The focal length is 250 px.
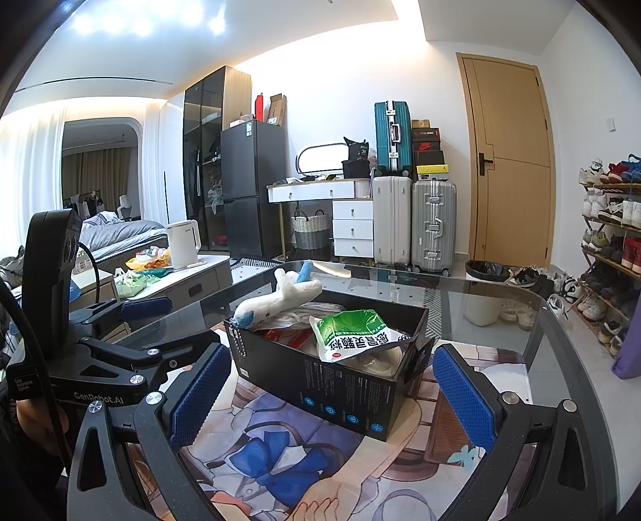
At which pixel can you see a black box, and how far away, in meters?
(333, 384), 0.179 meters

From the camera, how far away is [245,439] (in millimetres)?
171

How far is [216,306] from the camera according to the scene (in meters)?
0.443

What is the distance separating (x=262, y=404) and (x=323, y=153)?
244.5 cm

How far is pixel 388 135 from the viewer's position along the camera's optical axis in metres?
1.659

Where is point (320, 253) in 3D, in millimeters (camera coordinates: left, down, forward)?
(105, -220, 2238)

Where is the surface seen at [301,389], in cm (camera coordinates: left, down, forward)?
(2.7, 9.8, 19.9)

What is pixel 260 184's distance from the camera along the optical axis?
219.1cm

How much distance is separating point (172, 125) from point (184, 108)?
33.7cm

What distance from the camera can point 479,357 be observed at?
261 mm

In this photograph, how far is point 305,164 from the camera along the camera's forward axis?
2.347 meters

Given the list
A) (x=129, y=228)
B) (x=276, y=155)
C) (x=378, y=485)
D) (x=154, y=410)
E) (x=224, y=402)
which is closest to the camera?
(x=154, y=410)

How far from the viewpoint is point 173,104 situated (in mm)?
2244

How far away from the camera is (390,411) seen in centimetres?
15.9

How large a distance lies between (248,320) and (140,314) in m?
0.109

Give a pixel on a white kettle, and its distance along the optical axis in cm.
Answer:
(181,242), 102.2 cm

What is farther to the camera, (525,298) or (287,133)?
(287,133)

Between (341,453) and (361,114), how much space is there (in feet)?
8.465

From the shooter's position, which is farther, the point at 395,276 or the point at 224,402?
the point at 395,276
